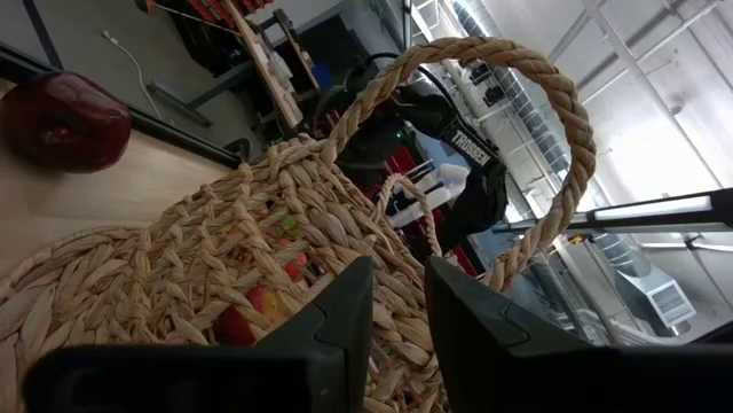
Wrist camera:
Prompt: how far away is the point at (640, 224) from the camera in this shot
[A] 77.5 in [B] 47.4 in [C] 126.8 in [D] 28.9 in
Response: A

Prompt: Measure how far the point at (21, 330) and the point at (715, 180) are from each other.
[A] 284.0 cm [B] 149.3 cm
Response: A

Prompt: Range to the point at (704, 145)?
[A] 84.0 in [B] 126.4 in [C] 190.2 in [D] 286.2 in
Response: A

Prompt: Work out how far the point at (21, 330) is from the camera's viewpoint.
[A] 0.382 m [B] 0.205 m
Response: B

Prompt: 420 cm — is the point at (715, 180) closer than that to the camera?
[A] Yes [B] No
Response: A

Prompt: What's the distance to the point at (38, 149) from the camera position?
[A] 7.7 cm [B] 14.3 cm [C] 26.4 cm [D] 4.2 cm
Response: C

